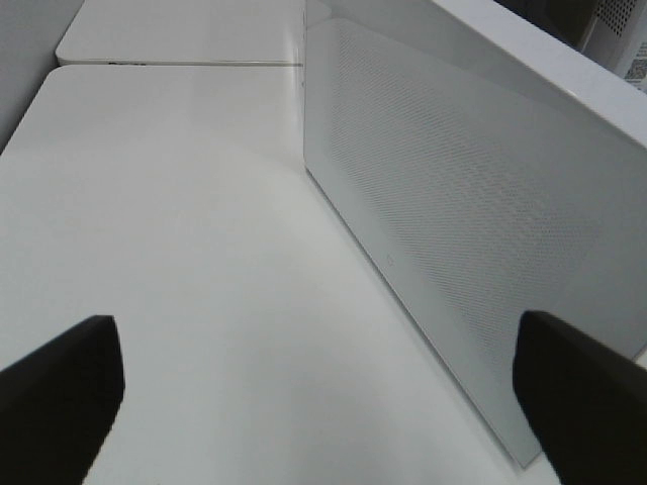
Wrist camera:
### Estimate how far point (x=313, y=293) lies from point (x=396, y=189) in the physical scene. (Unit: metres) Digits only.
0.120

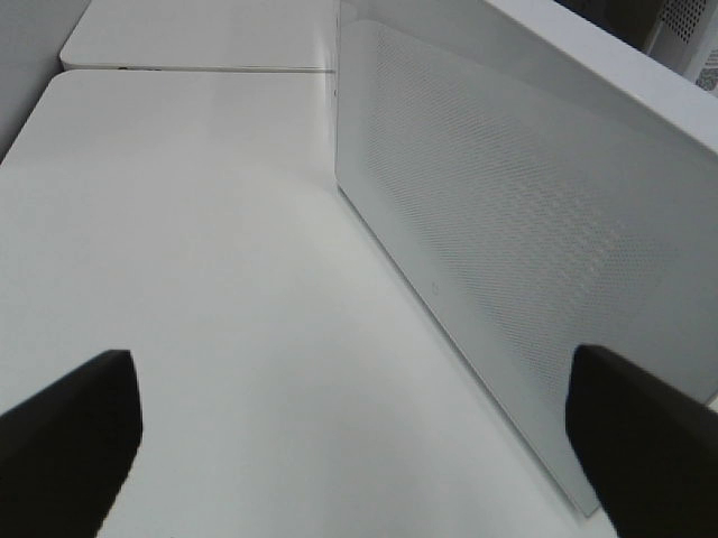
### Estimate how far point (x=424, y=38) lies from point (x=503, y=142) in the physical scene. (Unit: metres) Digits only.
0.080

